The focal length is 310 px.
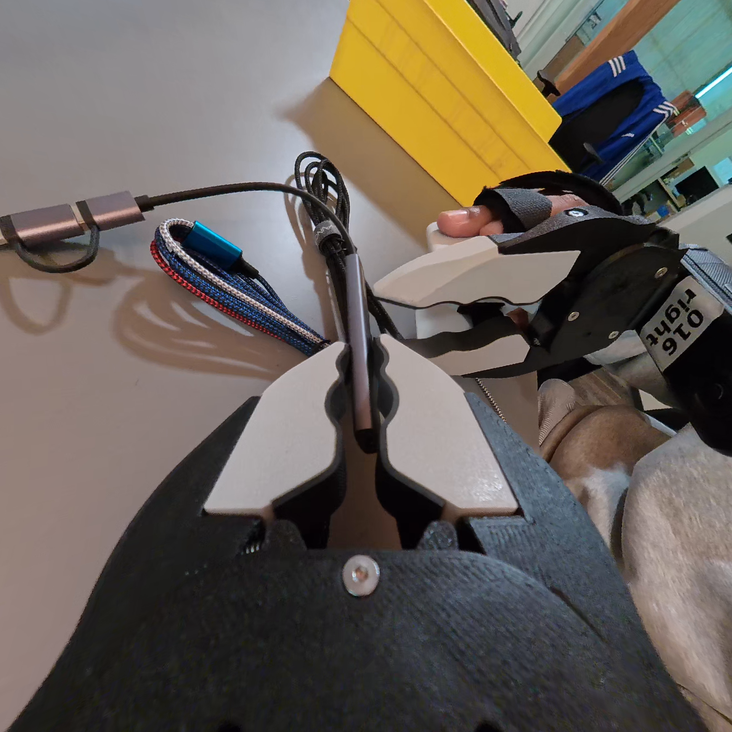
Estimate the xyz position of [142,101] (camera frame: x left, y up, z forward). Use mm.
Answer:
(142, 169, 196)

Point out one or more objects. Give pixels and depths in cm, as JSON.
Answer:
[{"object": "grey table", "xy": [119, 99], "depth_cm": 18.7}, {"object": "yellow box", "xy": [435, 99], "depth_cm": 31.8}, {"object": "grey adapter", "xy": [79, 217], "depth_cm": 13.4}, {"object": "thin grey USB hub", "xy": [358, 317], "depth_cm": 13.8}]

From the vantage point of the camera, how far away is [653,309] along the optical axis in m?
0.17

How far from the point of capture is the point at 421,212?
1.096 ft

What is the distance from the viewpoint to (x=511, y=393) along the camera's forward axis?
29.1 cm

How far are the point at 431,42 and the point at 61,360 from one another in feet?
1.27

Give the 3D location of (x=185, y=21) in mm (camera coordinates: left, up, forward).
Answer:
(145, 277, 247)

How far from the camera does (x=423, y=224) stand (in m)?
0.33

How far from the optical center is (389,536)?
17.0 cm

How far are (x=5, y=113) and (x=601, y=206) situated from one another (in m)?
0.31

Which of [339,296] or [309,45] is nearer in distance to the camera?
[339,296]

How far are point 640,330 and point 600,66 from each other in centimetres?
259.5

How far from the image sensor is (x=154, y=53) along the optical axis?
217 millimetres

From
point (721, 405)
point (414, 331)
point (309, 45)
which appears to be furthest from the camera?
point (309, 45)

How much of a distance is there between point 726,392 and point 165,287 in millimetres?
256

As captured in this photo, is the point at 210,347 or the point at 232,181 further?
the point at 232,181

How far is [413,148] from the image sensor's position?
1.189 ft

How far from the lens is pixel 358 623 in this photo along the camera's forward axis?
4.5 cm
